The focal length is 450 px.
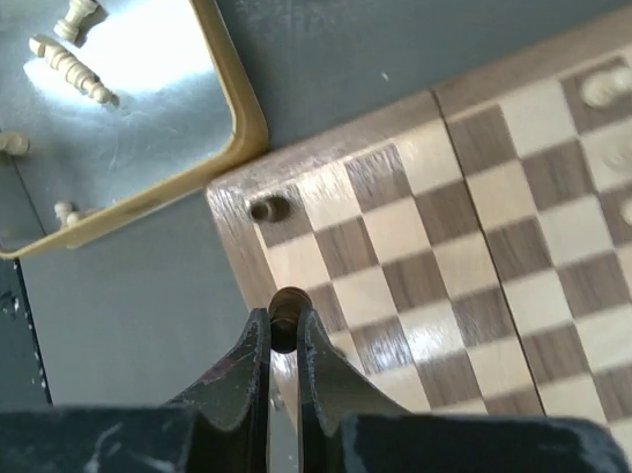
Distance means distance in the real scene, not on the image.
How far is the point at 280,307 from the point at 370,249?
127mm

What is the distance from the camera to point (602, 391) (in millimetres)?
244

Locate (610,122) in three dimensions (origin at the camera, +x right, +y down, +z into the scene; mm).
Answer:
(147, -57, 232)

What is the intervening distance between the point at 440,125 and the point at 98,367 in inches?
11.42

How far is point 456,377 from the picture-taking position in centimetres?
25.8

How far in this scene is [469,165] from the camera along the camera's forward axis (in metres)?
0.245

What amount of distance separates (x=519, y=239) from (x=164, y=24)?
25.1 centimetres

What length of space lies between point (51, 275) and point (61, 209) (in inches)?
2.25

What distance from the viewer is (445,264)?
0.828 ft

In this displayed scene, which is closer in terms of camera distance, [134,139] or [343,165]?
[343,165]

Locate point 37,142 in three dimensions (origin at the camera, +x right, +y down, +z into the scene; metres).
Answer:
(-0.198, -0.067, 0.315)

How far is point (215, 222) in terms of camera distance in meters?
0.275

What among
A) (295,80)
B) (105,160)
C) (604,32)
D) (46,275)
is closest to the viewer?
(604,32)

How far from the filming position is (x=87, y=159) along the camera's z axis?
0.309 metres

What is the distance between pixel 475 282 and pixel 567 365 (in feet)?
0.220

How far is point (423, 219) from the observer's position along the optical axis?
9.93 inches

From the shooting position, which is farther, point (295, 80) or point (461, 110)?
point (295, 80)

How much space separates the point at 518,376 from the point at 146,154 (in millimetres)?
267

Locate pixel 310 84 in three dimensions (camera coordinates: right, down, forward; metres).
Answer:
(-0.004, -0.093, 0.282)

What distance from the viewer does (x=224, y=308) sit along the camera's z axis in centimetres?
30.6

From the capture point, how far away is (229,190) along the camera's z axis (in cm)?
27.1

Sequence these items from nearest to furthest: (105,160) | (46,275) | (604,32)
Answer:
(604,32), (105,160), (46,275)
